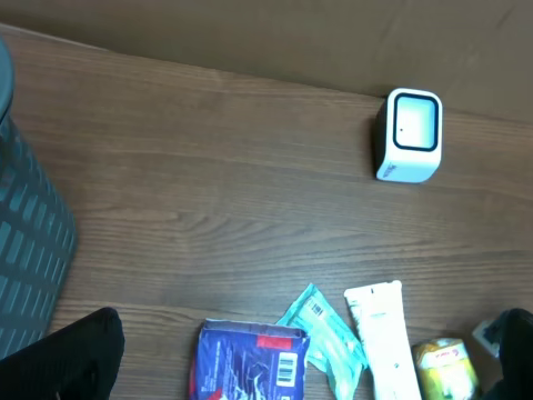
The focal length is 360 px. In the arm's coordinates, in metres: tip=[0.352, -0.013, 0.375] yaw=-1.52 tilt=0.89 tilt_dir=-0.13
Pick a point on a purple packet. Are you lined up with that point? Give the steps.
Purple packet: at (249, 366)
Going straight down, the gripper lands at: (237, 349)
Offset right in the picture ≈ 0.014 m
Offset up in the picture ≈ -0.016 m
Picture right, in the arm's axes = (cos(yaw), sin(yaw)) = (cos(-1.52), sin(-1.52)) = (0.051, -0.999)
Picture up, in the arm's axes = (-sin(yaw), cos(yaw)) = (0.999, 0.051)
Move = offset right × picture right + offset up × picture up = 0.014 × (0.051, -0.999) + (-0.016) × (0.999, 0.051) = (-0.015, -0.015) m
New position = tip + move = (0.352, -0.013) + (-0.015, -0.015) = (0.337, -0.028) m
Length of the move = √((-0.015)² + (-0.015)²) = 0.021 m
Lined up (within 0.02 m)? 0.021 ≥ 0.02, so no
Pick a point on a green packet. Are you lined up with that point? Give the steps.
Green packet: at (338, 356)
Going straight down, the gripper lands at: (237, 349)
Offset right in the picture ≈ 0.122 m
Offset up in the picture ≈ -0.005 m
Picture right, in the arm's axes = (cos(yaw), sin(yaw)) = (cos(-1.52), sin(-1.52)) = (0.051, -0.999)
Picture up, in the arm's axes = (-sin(yaw), cos(yaw)) = (0.999, 0.051)
Move = offset right × picture right + offset up × picture up = 0.122 × (0.051, -0.999) + (-0.005) × (0.999, 0.051) = (0.001, -0.122) m
New position = tip + move = (0.352, -0.013) + (0.001, -0.122) = (0.353, -0.135) m
Length of the move = √(0.001² + (-0.122)²) = 0.122 m
Lined up (within 0.02 m)? 0.122 ≥ 0.02, so no
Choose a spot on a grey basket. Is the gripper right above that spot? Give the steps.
Grey basket: at (11, 220)
Going straight down, the gripper lands at: (237, 349)
Offset right in the picture ≈ -0.188 m
Offset up in the picture ≈ 0.088 m
Picture right, in the arm's axes = (cos(yaw), sin(yaw)) = (cos(-1.52), sin(-1.52)) = (0.051, -0.999)
Picture up, in the arm's axes = (-sin(yaw), cos(yaw)) = (0.999, 0.051)
Move = offset right × picture right + offset up × picture up = -0.188 × (0.051, -0.999) + 0.088 × (0.999, 0.051) = (0.078, 0.192) m
New position = tip + move = (0.352, -0.013) + (0.078, 0.192) = (0.430, 0.179) m
Length of the move = √(0.078² + 0.192²) = 0.207 m
Lined up (within 0.02 m)? 0.207 ≥ 0.02, so no
